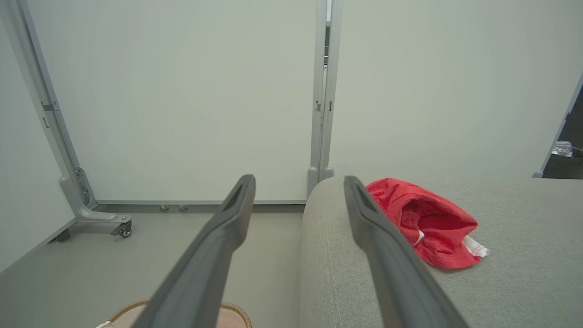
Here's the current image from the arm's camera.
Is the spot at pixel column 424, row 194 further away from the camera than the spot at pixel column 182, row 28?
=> No
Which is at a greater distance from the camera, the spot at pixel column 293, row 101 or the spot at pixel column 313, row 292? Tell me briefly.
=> The spot at pixel column 293, row 101, I'd say.
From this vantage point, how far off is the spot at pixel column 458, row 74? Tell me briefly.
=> The depth is 783 millimeters.
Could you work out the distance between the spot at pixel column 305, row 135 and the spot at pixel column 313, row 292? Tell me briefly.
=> Around 617 millimeters, point to point.
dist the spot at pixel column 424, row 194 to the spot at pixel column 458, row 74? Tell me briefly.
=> approx 741 millimeters
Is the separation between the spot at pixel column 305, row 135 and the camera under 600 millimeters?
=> No
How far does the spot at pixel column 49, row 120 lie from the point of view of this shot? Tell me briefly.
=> Maybe 755 millimeters.
